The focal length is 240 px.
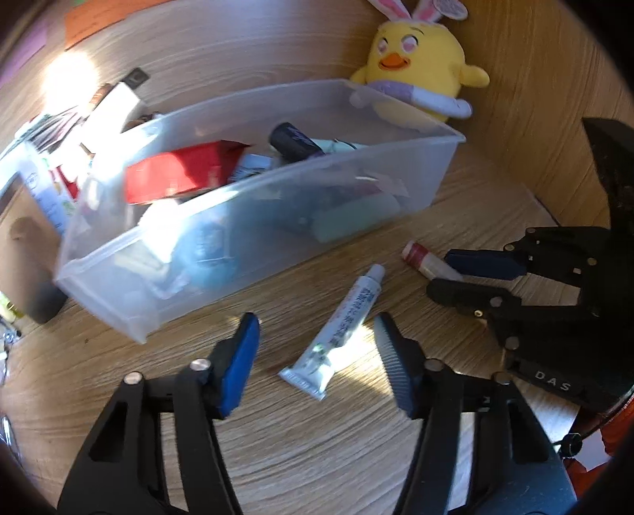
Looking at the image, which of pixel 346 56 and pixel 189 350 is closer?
pixel 189 350

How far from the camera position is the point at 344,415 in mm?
103

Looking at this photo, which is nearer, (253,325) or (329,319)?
(253,325)

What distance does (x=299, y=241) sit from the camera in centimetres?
13.9

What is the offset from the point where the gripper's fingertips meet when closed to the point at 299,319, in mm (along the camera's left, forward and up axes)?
(9, 5, -2)

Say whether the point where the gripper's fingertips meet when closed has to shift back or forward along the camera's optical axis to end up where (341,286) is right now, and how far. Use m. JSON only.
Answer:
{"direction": "forward", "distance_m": 0.019}

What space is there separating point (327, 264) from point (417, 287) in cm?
6.2

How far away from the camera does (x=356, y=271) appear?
0.157m

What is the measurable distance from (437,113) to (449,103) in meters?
0.020

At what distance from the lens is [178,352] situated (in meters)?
0.118

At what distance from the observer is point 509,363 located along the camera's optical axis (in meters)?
0.073

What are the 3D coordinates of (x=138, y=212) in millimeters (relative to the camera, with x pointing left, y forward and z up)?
(159, 174, 39)

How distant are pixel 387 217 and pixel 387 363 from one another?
115 mm

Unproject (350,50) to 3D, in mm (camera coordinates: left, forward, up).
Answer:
(-54, 276, 321)

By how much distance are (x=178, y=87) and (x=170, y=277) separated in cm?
27.1

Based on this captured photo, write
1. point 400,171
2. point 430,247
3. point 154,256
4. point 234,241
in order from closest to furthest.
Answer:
1. point 154,256
2. point 234,241
3. point 400,171
4. point 430,247

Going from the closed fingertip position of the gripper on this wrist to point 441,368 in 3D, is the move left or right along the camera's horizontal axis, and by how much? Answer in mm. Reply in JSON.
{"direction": "right", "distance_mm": 43}

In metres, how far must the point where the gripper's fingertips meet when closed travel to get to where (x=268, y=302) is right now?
0.031

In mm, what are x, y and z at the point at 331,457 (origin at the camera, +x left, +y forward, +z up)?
(-8, 88, -99)

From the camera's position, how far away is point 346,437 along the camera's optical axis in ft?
0.312

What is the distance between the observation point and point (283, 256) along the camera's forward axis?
143 mm

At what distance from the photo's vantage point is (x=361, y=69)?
29.8 centimetres

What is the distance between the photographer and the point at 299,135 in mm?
182

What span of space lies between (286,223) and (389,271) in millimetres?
78

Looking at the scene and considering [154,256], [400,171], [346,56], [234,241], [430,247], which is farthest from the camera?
[346,56]

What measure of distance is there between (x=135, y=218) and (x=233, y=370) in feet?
0.562

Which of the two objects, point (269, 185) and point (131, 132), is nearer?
point (269, 185)
